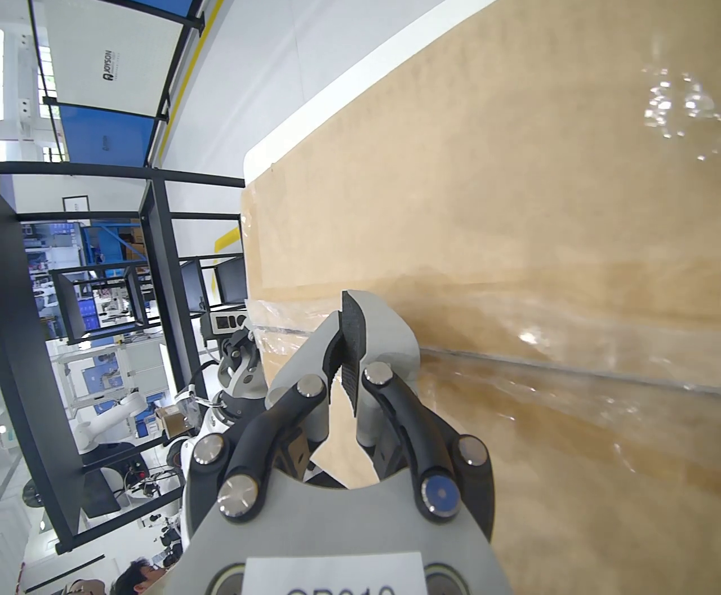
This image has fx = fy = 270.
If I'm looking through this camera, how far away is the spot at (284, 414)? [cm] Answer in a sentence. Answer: The spot at (284, 414) lies at roughly 7cm from the camera.
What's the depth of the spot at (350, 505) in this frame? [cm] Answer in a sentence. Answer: The spot at (350, 505) has a depth from the camera of 6cm.
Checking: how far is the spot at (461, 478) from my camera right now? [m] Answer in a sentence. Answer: The spot at (461, 478) has a depth from the camera of 0.07m.
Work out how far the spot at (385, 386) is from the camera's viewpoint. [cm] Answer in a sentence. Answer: The camera sees the spot at (385, 386) at a depth of 7cm.
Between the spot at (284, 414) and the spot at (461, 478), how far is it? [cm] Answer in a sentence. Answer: The estimated distance from the spot at (284, 414) to the spot at (461, 478) is 5cm.
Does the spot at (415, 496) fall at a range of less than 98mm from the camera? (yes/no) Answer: yes
